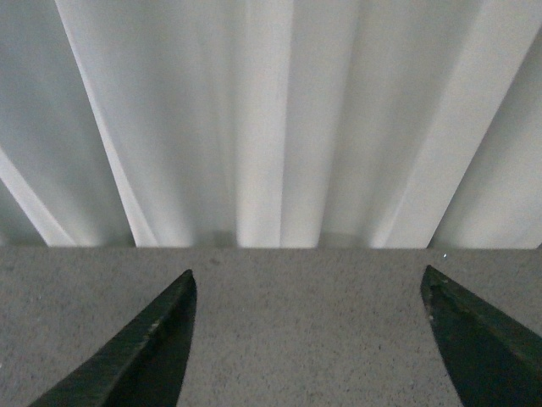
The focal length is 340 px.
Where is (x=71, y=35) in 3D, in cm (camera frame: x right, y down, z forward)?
(-16.6, -14.4, 27.9)

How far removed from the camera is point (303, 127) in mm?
344

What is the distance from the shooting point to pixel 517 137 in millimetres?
374

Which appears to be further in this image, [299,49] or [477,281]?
[477,281]

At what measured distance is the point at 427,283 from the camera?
96 mm

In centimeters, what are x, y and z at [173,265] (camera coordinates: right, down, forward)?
(-14.0, 8.2, 48.5)

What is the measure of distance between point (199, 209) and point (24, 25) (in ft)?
0.84

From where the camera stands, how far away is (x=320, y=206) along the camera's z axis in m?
0.43

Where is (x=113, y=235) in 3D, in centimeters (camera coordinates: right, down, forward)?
(-23.5, 4.0, 50.3)

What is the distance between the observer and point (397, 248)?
488mm

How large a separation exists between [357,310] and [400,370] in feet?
0.28

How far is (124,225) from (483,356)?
1.658 ft

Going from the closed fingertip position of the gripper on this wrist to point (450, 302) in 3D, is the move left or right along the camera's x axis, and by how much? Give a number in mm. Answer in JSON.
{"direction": "right", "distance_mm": 36}

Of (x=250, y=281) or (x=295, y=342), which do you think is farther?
(x=250, y=281)

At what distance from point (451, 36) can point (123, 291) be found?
18.55 inches

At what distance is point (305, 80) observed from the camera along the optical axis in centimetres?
30.7

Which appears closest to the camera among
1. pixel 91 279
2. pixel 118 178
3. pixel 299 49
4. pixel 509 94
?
pixel 299 49

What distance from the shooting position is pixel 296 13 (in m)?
0.27

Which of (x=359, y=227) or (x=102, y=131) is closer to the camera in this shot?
(x=102, y=131)

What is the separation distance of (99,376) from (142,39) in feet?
1.00

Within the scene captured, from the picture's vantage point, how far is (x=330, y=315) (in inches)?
16.98

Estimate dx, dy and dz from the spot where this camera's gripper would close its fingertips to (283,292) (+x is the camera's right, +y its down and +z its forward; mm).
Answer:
(8, 92, 354)

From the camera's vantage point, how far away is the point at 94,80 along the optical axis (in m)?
0.31

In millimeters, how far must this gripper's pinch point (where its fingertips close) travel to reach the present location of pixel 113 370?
56

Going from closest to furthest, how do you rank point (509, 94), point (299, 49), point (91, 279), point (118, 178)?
point (299, 49), point (509, 94), point (118, 178), point (91, 279)

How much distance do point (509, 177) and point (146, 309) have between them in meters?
0.46

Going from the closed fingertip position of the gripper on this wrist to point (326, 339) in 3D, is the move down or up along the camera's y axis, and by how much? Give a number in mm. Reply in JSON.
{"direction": "down", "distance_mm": 136}
